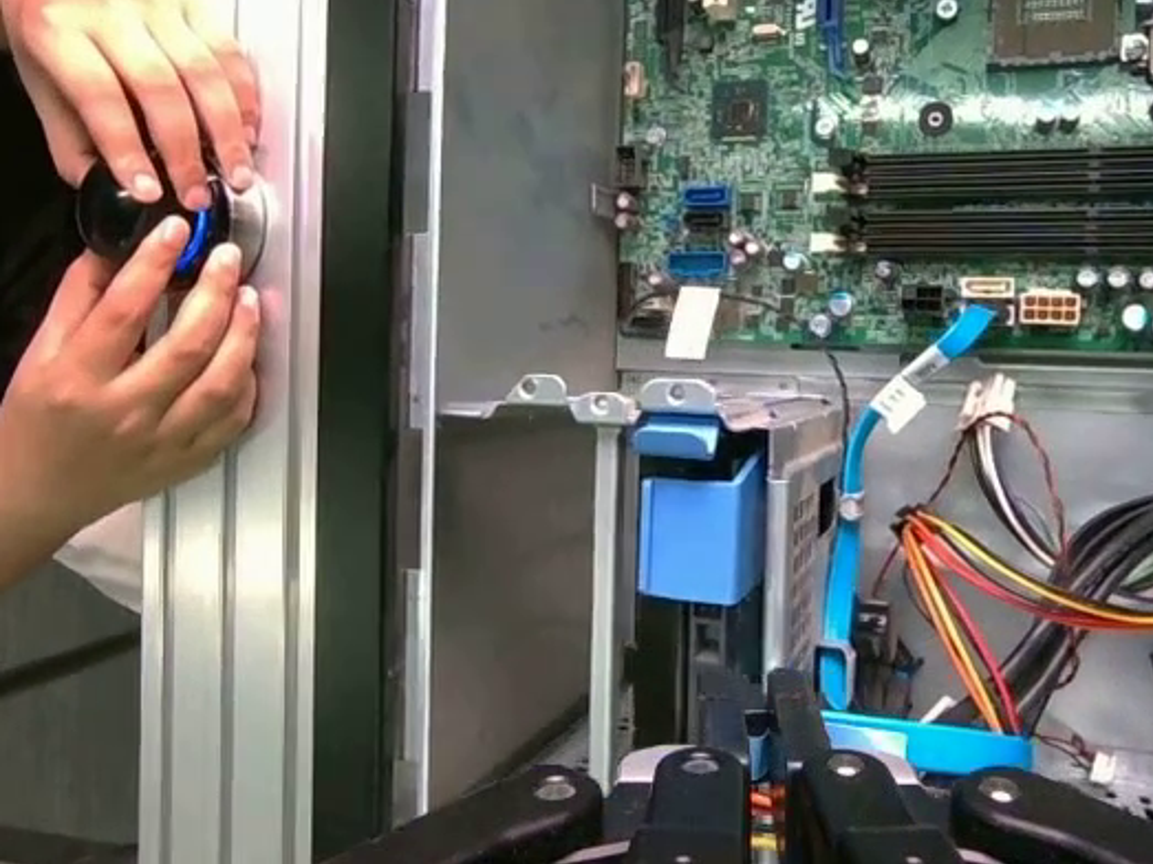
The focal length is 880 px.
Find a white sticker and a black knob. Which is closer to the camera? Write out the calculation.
White sticker: at (693, 318), depth ≈ 27.7 cm
Black knob: at (115, 223), depth ≈ 39.2 cm
Compare the depths: 27.7 < 39.2
Closer: white sticker
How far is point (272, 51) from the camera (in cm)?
41.8
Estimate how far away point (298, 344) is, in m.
0.418
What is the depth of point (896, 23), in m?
0.314
